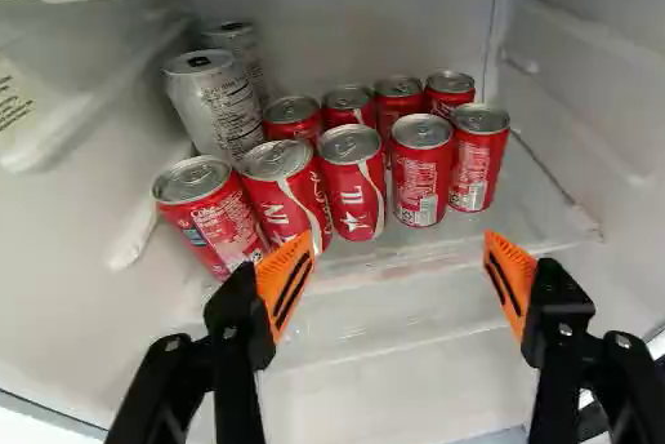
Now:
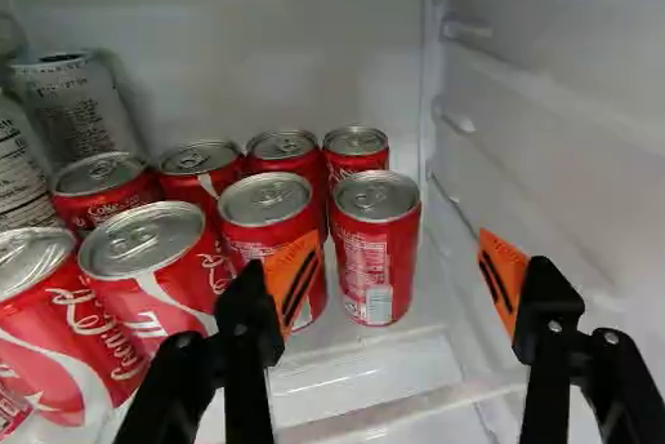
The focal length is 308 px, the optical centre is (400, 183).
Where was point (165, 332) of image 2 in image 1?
[362, 200]
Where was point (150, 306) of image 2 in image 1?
[359, 183]
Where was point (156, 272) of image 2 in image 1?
[366, 161]
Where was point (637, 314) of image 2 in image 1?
[657, 186]
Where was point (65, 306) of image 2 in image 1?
[314, 182]
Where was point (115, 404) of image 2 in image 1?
[322, 249]
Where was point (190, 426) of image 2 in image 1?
on the gripper
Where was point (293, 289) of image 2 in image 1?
on the gripper
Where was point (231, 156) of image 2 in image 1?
[366, 97]
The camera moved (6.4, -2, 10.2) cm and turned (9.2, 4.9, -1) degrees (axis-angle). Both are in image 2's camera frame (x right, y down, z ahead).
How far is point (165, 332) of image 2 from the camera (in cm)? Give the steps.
Match in image 1: (362, 200)
Lens distortion: small
With the camera's turn undone = (362, 200) rotated by (-9.2, -4.9, 1) degrees = (333, 250)
Parallax in x = 333 - 165 = 168 px
Pixels from centre = 333 - 400 = -67 px
Depth = (focal length × move right - pixels from centre × move ahead) / parallax = (308 × 6.4 - (-67) × 10.2) / 168 = (1971.2 - (-683.4)) / 168 = 2654.6 / 168 = 15.8 cm
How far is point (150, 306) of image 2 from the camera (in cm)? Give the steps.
Match in image 1: (359, 183)
Lens distortion: small
With the camera's turn undone = (359, 183) rotated by (-9.2, -4.9, 1) degrees = (331, 232)
Parallax in x = 331 - 150 = 181 px
Pixels from centre = 331 - 400 = -69 px
Depth = (focal length × move right - pixels from centre × move ahead) / parallax = (308 × 6.4 - (-69) × 10.2) / 181 = (1971.2 - (-703.8)) / 181 = 2675 / 181 = 14.8 cm
